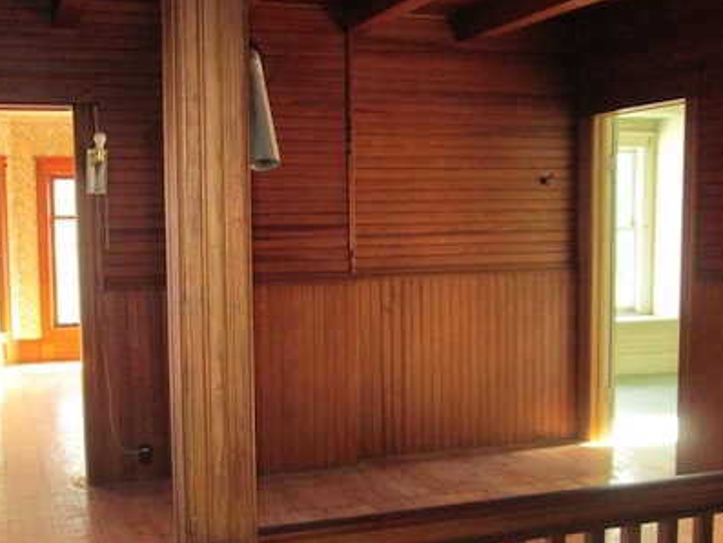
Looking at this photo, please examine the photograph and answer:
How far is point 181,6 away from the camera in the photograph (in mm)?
1884

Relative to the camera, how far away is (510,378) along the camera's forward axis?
6.28 meters

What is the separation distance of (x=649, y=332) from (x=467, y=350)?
386 centimetres

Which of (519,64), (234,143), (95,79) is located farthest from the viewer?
(519,64)

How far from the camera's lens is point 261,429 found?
18.1 feet

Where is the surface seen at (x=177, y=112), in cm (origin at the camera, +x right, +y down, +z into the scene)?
(-38, -33, 191)

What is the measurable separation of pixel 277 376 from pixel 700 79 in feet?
9.60

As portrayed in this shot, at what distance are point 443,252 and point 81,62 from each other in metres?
2.51

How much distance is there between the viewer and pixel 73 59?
5.26 m

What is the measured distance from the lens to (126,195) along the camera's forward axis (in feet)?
17.5

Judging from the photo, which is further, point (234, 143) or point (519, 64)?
point (519, 64)

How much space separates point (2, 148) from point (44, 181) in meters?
0.55

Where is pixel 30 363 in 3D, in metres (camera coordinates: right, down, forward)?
(-3.63, 1.00, 9.93)

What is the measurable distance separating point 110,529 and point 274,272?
1815 mm

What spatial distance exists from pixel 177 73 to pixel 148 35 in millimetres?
3731

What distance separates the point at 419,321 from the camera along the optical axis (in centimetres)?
601

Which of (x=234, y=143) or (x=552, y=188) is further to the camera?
(x=552, y=188)

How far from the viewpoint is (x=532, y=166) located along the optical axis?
6.30 meters

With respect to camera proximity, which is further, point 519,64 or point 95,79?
point 519,64

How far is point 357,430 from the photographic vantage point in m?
5.84

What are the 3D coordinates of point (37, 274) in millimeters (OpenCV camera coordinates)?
(-3583, 26, 10072)

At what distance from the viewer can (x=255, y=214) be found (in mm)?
5534

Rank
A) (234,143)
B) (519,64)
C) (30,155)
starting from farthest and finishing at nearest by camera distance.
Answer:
(30,155)
(519,64)
(234,143)
